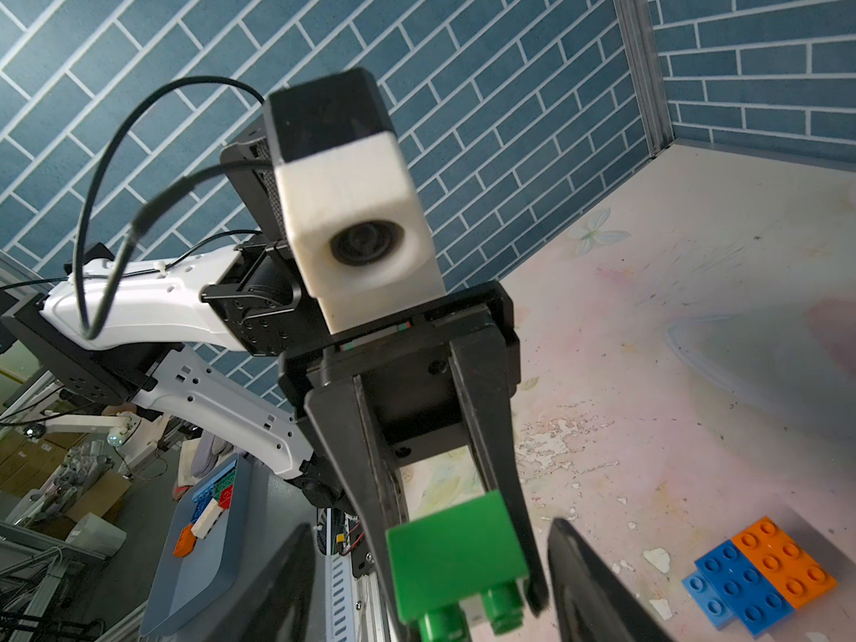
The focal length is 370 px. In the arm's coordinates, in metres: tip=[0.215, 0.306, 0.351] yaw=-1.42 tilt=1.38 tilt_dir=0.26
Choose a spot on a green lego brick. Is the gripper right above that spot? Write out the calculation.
Green lego brick: at (457, 558)
Spot straight below the gripper: (422, 536)
Gap right in the image ≈ 0.011 m
Gap up in the image ≈ -0.008 m
Image right, in the arm's axes = (cos(yaw), sin(yaw)) = (cos(-1.42), sin(-1.42)) = (0.150, -0.989)
Image up, in the arm's axes = (-sin(yaw), cos(yaw)) = (0.989, 0.150)
Move = gap right × image right + gap up × image up = 0.011 × (0.150, -0.989) + (-0.008) × (0.989, 0.150) = (-0.006, -0.012) m
New position = tip + move = (0.215, 0.306) + (-0.006, -0.012) = (0.209, 0.294) m
Distance to move = √((-0.006)² + (-0.012)²) = 0.013 m
Lined up (within 0.02 m)? 0.013 < 0.02, so yes
